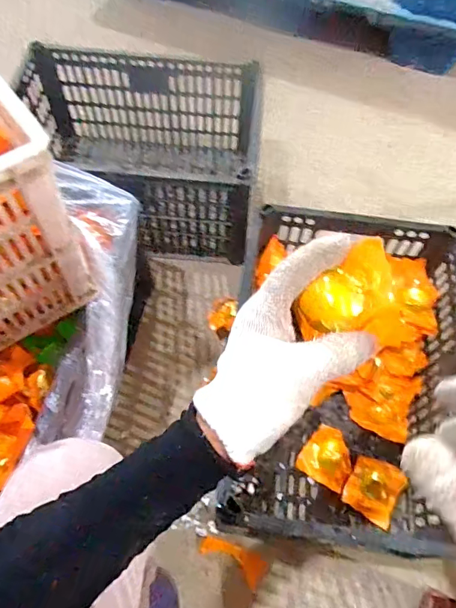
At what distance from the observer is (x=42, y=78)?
2.953ft

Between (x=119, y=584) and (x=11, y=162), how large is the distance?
0.35 m

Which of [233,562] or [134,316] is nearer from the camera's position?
[233,562]

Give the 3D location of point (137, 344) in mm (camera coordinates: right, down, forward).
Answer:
(-166, 74, 838)

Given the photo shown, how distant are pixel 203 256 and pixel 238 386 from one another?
644mm

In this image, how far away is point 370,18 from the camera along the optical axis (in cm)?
112.7

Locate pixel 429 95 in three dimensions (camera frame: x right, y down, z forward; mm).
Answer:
(513, -530, 1166)

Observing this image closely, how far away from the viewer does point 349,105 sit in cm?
113.0

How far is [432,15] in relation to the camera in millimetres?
1110

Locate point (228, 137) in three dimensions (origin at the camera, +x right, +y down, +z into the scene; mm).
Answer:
(1, -363, 997)

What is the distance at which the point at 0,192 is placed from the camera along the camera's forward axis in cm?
40.1

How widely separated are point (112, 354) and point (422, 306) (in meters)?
0.44

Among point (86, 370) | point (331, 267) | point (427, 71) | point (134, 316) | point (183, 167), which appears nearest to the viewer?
point (331, 267)

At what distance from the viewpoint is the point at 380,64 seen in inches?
47.18

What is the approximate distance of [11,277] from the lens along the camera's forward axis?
0.49m

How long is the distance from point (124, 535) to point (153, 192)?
0.60 meters

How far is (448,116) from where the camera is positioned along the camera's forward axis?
1.14 meters

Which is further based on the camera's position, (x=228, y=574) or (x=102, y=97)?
(x=102, y=97)

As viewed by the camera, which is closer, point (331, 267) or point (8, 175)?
point (331, 267)

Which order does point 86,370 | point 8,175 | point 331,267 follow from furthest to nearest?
1. point 86,370
2. point 8,175
3. point 331,267

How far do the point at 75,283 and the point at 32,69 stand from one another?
53.3 centimetres

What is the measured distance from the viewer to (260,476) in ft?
2.33

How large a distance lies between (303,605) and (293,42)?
1.19m
